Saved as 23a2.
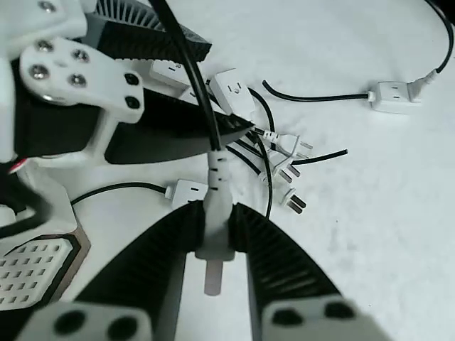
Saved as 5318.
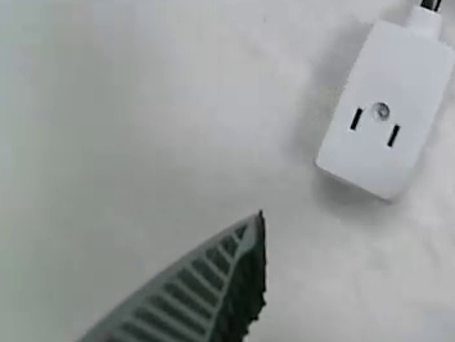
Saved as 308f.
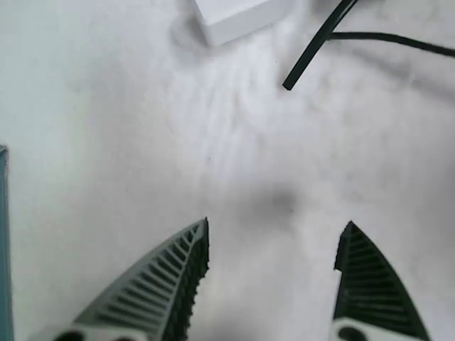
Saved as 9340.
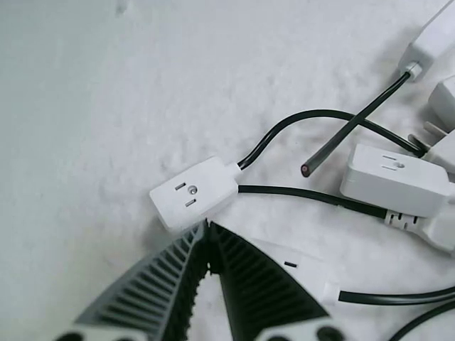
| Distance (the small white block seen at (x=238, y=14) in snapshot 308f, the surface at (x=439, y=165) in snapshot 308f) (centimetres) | 10.7 |
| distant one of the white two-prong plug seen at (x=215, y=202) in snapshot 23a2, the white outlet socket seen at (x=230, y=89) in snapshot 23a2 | white outlet socket |
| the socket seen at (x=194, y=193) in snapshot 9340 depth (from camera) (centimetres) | 17.0 |
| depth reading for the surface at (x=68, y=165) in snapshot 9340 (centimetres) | 22.1 |
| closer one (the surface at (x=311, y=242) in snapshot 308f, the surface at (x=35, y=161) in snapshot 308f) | surface at (x=311, y=242) in snapshot 308f |
